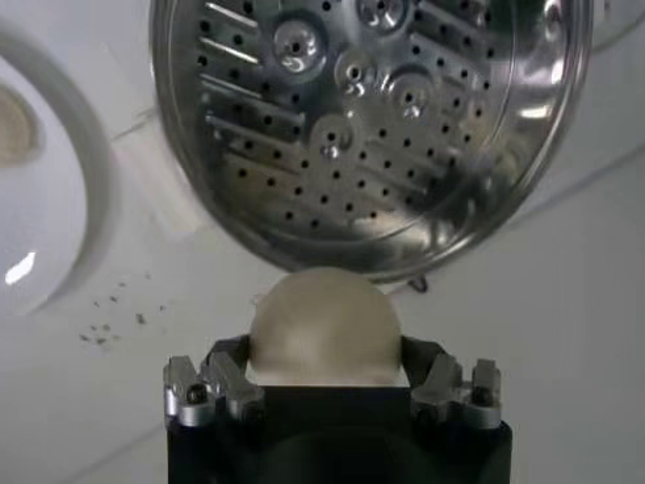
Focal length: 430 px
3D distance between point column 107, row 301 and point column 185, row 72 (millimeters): 320
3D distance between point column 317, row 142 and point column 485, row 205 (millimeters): 143
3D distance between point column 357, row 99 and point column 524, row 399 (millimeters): 655
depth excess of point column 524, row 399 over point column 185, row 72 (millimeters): 451
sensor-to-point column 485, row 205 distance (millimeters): 344
